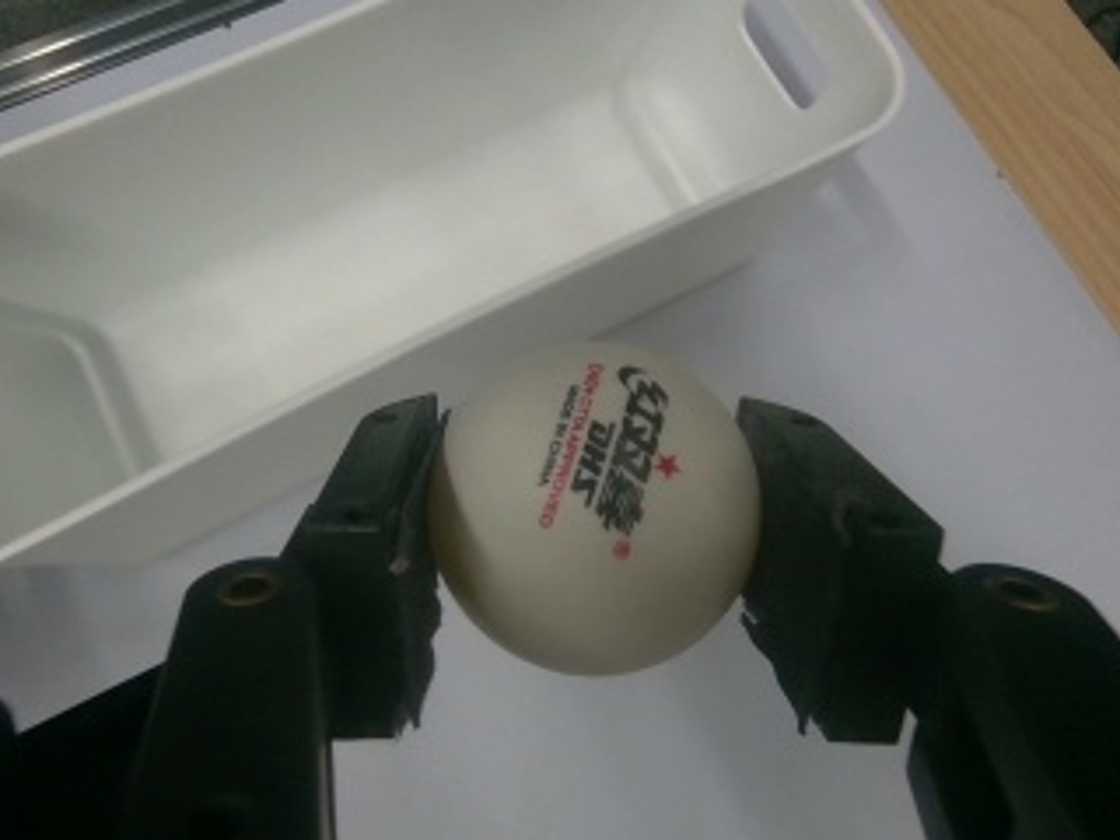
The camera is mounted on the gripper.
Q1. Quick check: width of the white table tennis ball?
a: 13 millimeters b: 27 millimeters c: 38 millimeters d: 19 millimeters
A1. c

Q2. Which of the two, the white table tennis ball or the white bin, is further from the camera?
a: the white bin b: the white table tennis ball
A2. a

